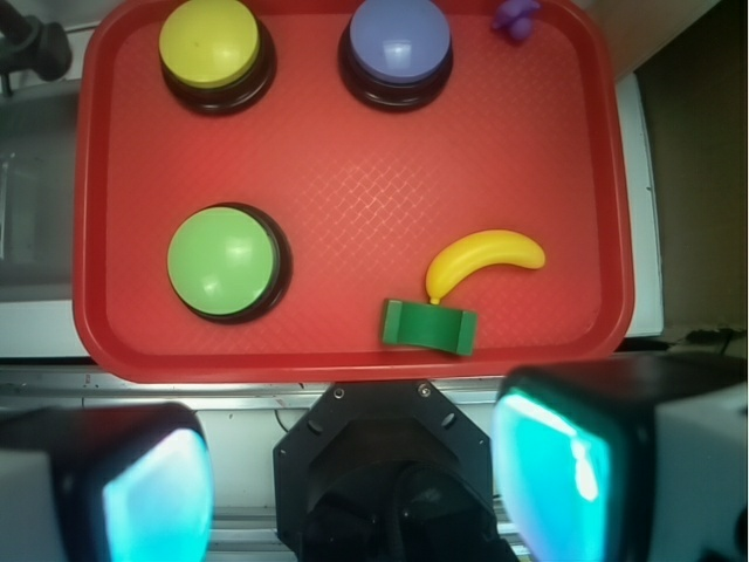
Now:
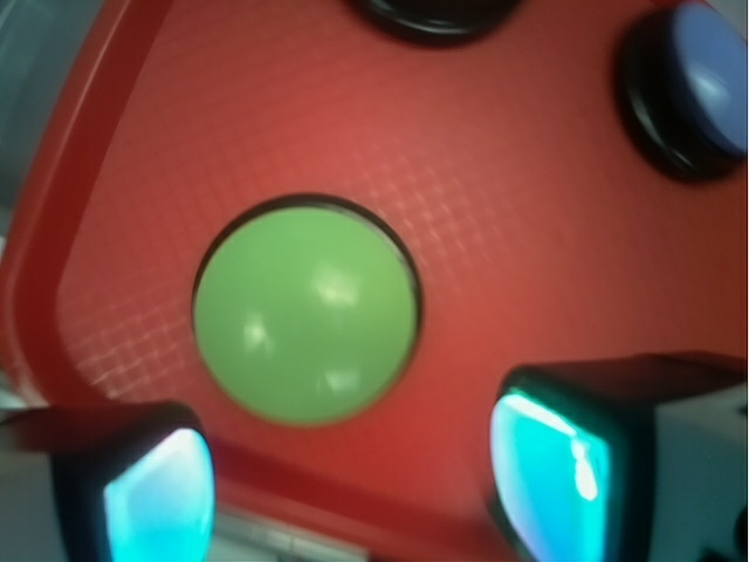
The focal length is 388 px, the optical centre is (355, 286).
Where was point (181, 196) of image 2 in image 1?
[149, 236]
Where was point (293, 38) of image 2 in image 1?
[172, 138]
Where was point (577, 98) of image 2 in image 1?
[329, 99]
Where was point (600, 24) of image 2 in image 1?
[326, 52]
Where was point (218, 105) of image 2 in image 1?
[150, 186]
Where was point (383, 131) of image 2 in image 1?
[234, 163]
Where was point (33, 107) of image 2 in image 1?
[59, 225]
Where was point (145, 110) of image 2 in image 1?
[116, 203]
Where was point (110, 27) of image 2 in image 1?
[84, 171]
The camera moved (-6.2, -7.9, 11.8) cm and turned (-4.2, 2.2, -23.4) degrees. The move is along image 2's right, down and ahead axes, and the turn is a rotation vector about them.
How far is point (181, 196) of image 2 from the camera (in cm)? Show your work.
Match in image 1: (149, 236)
Lens distortion: small
Corrected for the turn = (149, 236) rotated by (4.2, -2.2, 23.4) degrees = (170, 122)
Parallax in y = 122 − 196 = -74 px
Pixels from centre = 122 − 286 = -164 px
Depth = (focal length × move down − pixels from centre × move ahead) ÷ parallax = (388 × (-7.9) − (-164) × 11.8) ÷ (-74) = (-3065.2 − (-1935.2)) ÷ (-74) = -1130 ÷ (-74) = 15.3 cm
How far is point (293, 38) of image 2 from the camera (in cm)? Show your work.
Match in image 1: (172, 138)
Lens distortion: too large to triangulate
Depth ≈ 14.4 cm
